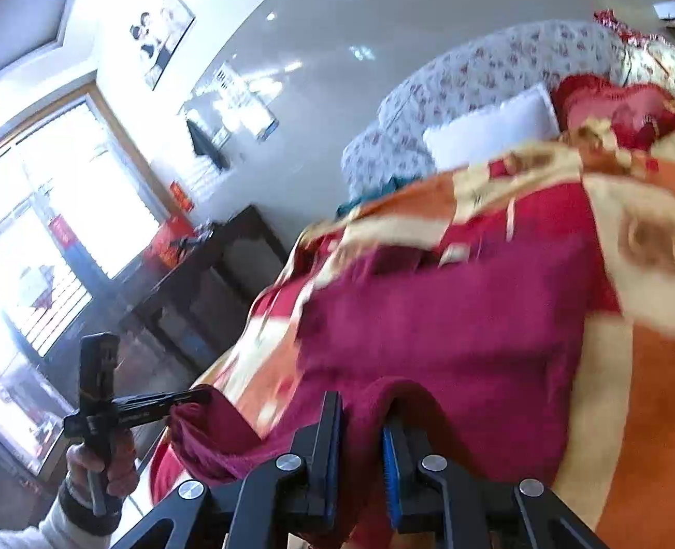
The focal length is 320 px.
Q1. I need to know if the spot at (x=262, y=344) is closer than 1 metre to the camera.
a: No b: Yes
A1. b

Q2. Which is more close to camera, the spot at (x=274, y=118) or the spot at (x=144, y=108)?
a: the spot at (x=274, y=118) b: the spot at (x=144, y=108)
A2. a

Q3. Depth-wise, the spot at (x=188, y=375) or the spot at (x=572, y=324): which comes first?
a: the spot at (x=188, y=375) b: the spot at (x=572, y=324)
A3. b

Q4. Now find how far the spot at (x=262, y=344) is from the spot at (x=188, y=375).
a: 2.12 metres b: 3.44 metres
A4. a

Q5. Please give distance of the spot at (x=90, y=271) from the spot at (x=114, y=162).
a: 0.67 metres b: 1.02 metres
A5. b

